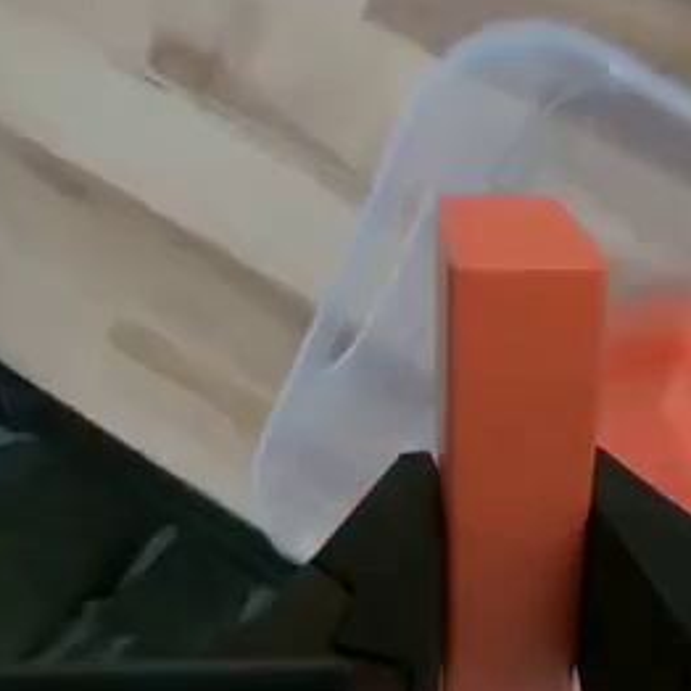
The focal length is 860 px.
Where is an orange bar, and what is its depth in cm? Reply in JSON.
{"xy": [518, 254], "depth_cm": 8.1}
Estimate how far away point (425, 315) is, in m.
0.269
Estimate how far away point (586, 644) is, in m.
0.084
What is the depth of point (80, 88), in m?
0.289
